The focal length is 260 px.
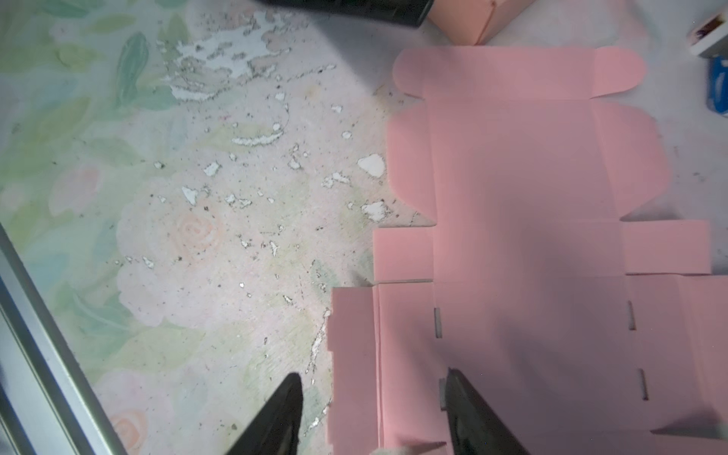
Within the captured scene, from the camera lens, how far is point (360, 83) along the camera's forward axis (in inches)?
8.57

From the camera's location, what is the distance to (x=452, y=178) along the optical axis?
207 millimetres

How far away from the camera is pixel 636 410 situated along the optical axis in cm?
18.4

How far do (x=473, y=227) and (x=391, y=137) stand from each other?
9.4cm

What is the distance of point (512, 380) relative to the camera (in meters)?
0.184

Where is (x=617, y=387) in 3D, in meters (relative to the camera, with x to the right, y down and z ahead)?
(0.180, 0.101, 0.186)

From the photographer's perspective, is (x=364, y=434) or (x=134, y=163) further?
(x=134, y=163)

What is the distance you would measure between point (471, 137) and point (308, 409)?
0.230 meters

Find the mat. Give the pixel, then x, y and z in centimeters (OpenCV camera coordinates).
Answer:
(220, 62), at (-12.7, -13.9, 21.7)

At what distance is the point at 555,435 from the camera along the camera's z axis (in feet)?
0.589

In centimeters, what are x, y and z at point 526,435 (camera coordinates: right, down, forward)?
(10.9, 12.8, 17.9)

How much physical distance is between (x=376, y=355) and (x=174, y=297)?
0.152 meters

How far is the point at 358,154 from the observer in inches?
8.18

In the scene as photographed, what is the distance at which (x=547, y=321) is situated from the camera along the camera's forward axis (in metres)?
0.191

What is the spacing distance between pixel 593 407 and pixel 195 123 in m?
0.363

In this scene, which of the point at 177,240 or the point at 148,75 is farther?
the point at 148,75

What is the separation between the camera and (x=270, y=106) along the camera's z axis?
212 millimetres

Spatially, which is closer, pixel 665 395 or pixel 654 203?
pixel 665 395
